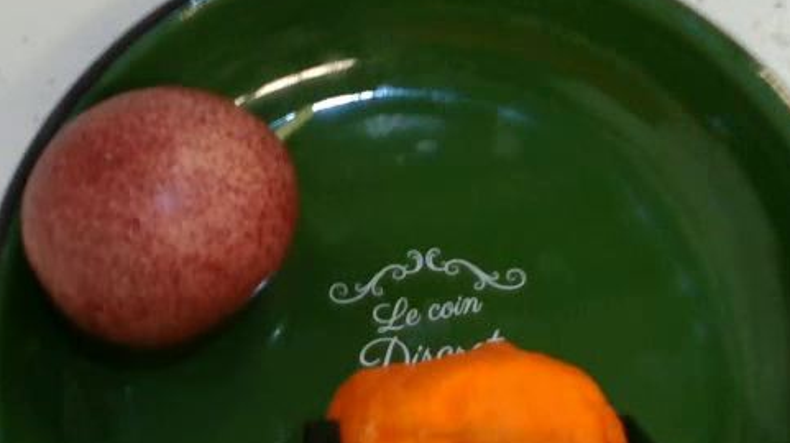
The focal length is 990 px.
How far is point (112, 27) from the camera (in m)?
0.295
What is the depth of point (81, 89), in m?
0.259
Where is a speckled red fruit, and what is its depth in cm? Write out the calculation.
Pixel: (161, 202)
Edge pixels: (62, 307), (253, 116)
Apparent size = sqrt((253 - 62)^2 + (307 - 116)^2) = 270 px
True size ≈ 6.4 cm
Depth = focal length * true size / apparent size = 990 * 6.4 / 270 = 23.5 cm
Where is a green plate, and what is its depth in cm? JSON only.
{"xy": [547, 164], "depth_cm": 28.3}
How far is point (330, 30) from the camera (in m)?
0.282
